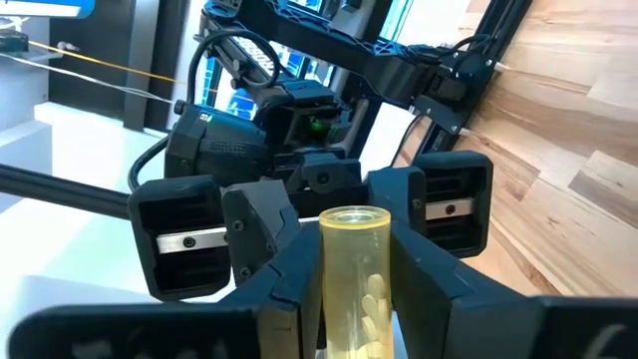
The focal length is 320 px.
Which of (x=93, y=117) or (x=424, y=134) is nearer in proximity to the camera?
(x=424, y=134)

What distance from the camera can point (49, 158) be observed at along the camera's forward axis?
2878 millimetres

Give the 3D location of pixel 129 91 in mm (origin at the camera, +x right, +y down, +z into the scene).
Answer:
(-1841, -825, 2994)

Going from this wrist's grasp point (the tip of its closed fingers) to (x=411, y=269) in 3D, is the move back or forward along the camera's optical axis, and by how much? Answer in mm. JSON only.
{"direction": "back", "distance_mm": 32}

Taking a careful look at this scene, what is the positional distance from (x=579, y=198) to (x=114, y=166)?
11.815ft

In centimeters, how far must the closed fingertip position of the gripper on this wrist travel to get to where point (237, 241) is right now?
6.5

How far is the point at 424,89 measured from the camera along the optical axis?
0.507 m

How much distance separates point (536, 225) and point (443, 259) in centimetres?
35.8

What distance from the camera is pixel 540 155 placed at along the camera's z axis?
1.254 ft

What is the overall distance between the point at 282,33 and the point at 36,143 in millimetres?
3323

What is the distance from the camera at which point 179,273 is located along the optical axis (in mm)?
168

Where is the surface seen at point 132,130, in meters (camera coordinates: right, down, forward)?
(-1.938, -0.493, 3.205)

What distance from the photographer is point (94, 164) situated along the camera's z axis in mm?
3031

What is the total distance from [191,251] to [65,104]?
3725mm

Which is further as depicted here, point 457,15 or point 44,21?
point 44,21

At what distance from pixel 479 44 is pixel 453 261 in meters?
0.541

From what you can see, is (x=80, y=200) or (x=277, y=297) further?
(x=80, y=200)

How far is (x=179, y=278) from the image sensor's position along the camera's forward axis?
0.556 ft

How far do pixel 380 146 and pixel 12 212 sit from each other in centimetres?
296.5

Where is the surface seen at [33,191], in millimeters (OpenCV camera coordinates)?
(-467, 20, 509)

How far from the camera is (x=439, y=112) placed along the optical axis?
545 mm

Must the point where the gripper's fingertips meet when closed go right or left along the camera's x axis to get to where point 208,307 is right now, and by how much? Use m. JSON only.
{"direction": "left", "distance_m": 0.023}

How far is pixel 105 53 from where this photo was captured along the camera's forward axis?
283.2cm

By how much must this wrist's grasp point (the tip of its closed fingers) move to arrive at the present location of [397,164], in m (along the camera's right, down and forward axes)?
(0.155, -0.054, 0.642)

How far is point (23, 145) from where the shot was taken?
2.595 m

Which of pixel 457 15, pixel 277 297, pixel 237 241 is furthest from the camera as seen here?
pixel 457 15

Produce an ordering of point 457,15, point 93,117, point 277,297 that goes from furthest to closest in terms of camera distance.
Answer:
point 93,117 > point 457,15 > point 277,297
